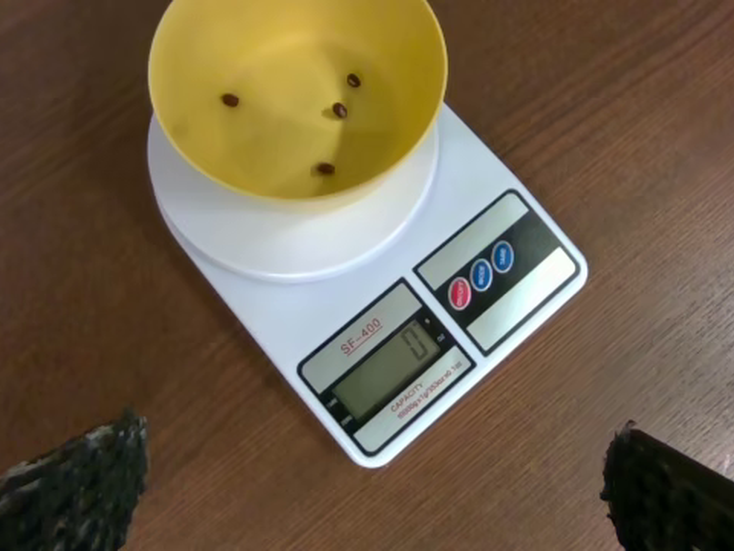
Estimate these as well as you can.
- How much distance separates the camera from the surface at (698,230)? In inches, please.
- 10.5 in.
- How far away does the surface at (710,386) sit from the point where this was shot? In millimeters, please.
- 249 mm.
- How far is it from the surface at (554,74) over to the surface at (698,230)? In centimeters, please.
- 12.1 cm.
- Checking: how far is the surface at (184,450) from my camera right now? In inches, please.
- 9.8 in.
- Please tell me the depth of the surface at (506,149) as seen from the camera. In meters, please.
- 0.280 m.
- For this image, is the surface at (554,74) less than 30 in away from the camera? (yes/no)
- Yes.
